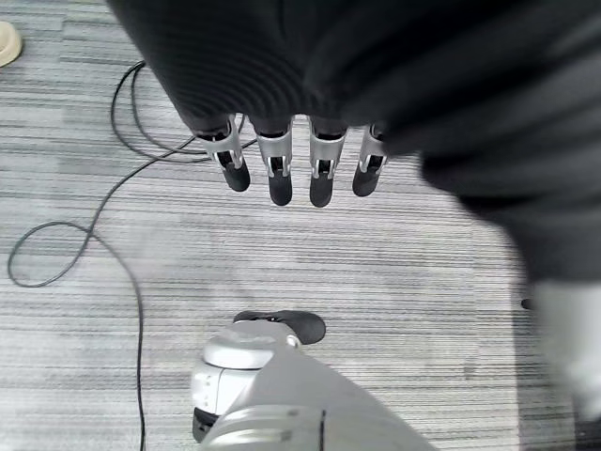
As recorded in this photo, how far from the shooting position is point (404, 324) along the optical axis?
601mm

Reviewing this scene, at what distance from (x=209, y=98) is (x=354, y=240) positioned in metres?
0.557

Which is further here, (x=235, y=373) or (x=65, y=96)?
(x=65, y=96)

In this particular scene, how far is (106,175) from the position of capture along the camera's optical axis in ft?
1.983

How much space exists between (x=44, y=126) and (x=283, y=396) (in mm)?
747

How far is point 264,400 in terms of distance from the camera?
7.71 inches

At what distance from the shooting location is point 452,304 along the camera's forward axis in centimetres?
61.2

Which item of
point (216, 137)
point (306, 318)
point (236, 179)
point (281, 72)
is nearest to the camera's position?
point (281, 72)

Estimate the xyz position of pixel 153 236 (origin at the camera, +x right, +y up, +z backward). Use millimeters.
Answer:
(-305, 13, -591)

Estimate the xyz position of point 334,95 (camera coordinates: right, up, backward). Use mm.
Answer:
(7, 35, -70)

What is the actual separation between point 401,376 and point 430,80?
2.073ft

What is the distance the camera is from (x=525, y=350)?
61.3cm

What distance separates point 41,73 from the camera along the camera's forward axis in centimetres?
62.4

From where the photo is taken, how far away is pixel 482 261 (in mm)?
628

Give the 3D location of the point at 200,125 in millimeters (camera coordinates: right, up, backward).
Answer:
(-35, 39, -98)

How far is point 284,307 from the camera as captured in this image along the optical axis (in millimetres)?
592

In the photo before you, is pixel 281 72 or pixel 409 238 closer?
pixel 281 72

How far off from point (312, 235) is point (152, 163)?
1.194 ft

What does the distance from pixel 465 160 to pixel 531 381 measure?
0.741 meters

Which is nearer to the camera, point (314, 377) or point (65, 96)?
point (314, 377)

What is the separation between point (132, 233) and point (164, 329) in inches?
7.87

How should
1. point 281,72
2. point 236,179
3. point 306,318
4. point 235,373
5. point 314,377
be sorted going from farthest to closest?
point 306,318
point 235,373
point 314,377
point 236,179
point 281,72

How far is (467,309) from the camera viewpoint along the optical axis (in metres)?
0.613
